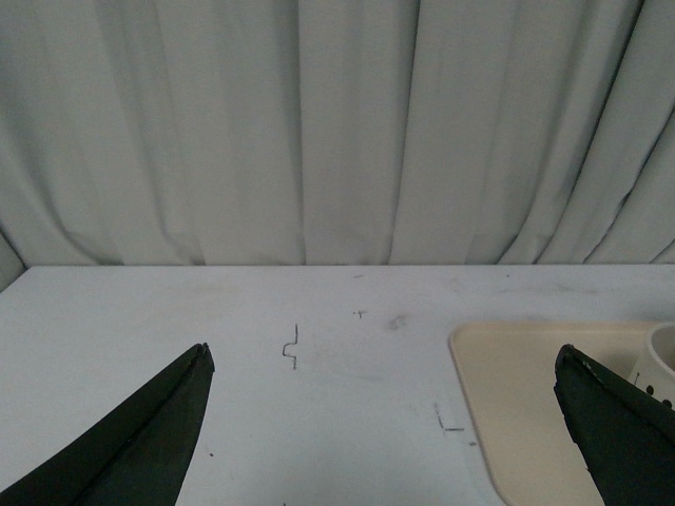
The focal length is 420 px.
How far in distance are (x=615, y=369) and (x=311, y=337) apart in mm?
325

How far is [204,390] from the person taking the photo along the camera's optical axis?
0.096 meters

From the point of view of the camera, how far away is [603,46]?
1.427ft

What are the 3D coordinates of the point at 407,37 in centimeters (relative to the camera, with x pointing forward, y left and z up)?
(43.1, -7.3, 22.9)

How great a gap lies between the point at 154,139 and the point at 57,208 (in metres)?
0.178

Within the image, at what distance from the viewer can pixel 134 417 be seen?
0.240ft

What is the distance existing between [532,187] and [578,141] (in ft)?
0.240

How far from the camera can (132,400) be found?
0.256 ft

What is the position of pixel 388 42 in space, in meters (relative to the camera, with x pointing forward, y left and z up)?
(0.429, -0.053, 0.222)

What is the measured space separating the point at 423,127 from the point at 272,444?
365 millimetres

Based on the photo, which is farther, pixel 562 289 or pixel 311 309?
pixel 562 289

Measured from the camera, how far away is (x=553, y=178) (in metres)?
0.525

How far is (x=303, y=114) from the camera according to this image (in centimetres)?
46.8

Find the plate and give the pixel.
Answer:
(527, 390)

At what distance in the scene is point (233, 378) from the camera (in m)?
0.428

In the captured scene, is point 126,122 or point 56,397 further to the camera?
point 126,122

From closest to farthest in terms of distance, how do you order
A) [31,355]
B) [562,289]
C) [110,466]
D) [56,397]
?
[110,466] → [56,397] → [31,355] → [562,289]

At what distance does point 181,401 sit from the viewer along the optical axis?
0.083 m
